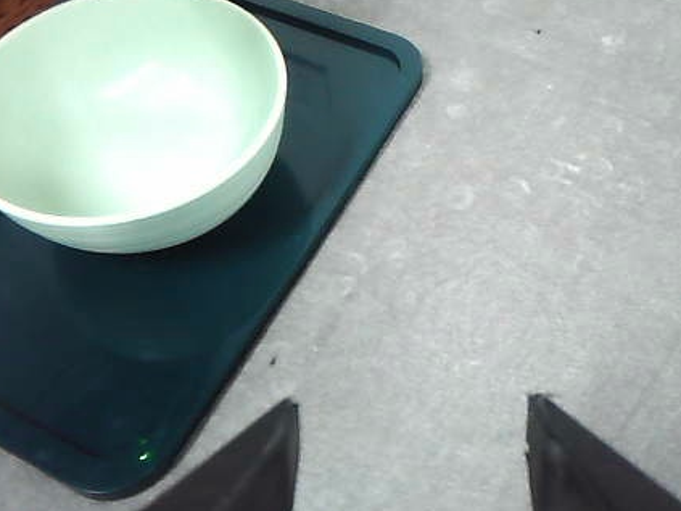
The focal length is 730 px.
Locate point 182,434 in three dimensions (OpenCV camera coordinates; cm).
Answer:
(-5.9, 6.8, 28.6)

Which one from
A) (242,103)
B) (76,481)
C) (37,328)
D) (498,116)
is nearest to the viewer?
(76,481)

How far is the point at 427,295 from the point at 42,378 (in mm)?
160

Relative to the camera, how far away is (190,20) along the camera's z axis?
344mm

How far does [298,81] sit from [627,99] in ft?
0.57

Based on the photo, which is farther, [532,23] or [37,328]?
[532,23]

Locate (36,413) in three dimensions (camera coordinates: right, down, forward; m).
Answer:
(-0.117, 0.061, 0.298)

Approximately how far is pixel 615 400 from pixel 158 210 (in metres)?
0.19

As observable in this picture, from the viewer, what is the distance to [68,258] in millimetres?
337

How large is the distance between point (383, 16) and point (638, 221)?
18.8 centimetres

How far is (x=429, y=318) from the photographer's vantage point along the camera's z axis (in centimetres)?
31.1

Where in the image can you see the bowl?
(119, 115)

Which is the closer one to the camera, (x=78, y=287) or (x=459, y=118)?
(x=78, y=287)

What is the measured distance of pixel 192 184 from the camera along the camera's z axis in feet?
1.14

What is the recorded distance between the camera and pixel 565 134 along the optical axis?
1.183 feet

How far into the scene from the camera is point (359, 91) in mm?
381

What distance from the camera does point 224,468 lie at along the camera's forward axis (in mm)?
100

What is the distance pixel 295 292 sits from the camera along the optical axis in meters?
0.32
